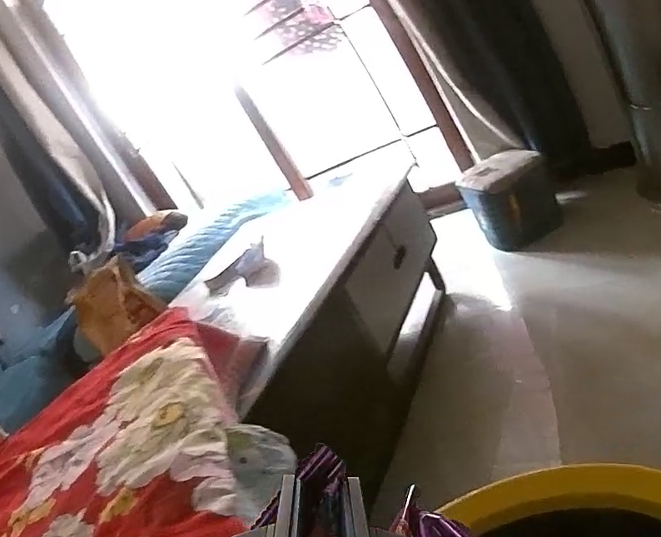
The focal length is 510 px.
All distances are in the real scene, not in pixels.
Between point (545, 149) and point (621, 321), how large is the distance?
0.835 metres

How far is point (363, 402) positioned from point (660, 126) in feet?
3.976

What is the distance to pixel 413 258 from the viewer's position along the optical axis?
1387 millimetres

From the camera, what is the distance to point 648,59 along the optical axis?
1198 mm

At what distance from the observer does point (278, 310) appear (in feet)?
3.237

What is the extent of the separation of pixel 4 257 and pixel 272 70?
2.101 m

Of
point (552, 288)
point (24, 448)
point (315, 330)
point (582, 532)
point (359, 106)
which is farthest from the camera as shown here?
point (359, 106)

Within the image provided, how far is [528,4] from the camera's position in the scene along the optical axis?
150.3 centimetres

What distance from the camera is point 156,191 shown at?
2.770 meters

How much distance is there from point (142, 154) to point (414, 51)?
5.174ft

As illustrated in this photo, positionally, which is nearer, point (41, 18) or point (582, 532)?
point (582, 532)

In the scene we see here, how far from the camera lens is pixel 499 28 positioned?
152.7cm

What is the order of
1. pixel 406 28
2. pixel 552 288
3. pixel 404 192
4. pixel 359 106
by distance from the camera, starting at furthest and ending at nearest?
1. pixel 359 106
2. pixel 406 28
3. pixel 404 192
4. pixel 552 288

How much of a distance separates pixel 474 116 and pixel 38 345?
222.4 cm

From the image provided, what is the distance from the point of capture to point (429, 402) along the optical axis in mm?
1184

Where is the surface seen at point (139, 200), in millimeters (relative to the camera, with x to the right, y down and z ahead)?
(-1056, -412, 2718)

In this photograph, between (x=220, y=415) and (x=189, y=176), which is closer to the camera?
(x=220, y=415)

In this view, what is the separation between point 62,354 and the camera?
2080mm

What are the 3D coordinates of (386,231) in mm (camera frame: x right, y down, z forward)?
(141, -97, 1290)

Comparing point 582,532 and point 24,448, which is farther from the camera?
point 24,448

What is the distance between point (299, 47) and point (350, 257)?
151.3 cm

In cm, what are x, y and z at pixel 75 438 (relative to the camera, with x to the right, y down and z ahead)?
(-31.7, 19.8, 54.9)

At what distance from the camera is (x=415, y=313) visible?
141.8 centimetres
